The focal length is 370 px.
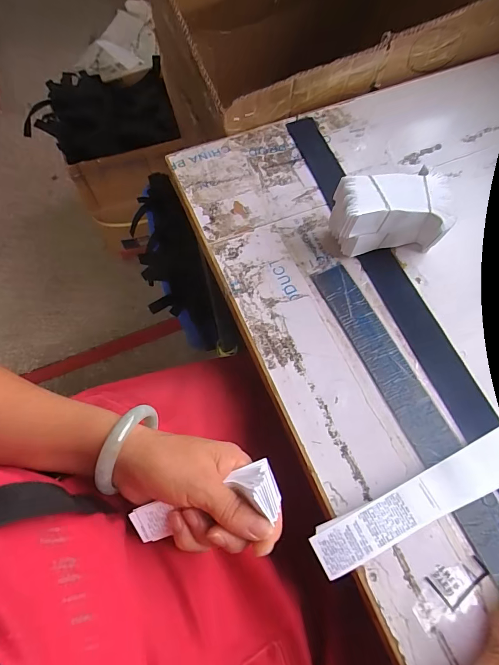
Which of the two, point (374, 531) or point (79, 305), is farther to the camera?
point (79, 305)

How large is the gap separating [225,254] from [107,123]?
2.691ft

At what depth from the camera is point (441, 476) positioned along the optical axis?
296mm

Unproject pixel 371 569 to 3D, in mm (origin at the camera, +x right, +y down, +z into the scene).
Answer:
(95, 184, 289)

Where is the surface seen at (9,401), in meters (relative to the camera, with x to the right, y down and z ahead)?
(-0.182, 0.052, 0.281)

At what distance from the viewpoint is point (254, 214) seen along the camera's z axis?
0.438m

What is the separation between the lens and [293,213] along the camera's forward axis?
0.437 m

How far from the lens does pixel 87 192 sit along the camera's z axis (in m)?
1.042

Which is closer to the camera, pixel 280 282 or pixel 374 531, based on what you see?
pixel 374 531

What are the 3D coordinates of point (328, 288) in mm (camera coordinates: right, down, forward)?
(83, -47, 394)

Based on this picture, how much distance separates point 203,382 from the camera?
1.335ft

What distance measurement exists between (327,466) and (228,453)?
0.098m

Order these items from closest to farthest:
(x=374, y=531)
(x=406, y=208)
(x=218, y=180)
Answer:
1. (x=374, y=531)
2. (x=406, y=208)
3. (x=218, y=180)

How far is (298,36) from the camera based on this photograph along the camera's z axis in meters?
0.858

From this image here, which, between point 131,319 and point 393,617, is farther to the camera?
point 131,319

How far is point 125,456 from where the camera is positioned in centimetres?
26.2

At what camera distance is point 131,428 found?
0.275m

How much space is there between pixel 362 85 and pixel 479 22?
0.163m

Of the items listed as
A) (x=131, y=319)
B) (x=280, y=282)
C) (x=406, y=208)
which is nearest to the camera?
(x=406, y=208)

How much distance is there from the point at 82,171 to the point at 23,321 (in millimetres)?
556

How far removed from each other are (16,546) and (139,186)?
98.4 cm

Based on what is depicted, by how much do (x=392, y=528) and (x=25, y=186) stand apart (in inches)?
67.98

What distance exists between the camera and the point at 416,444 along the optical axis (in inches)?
12.87
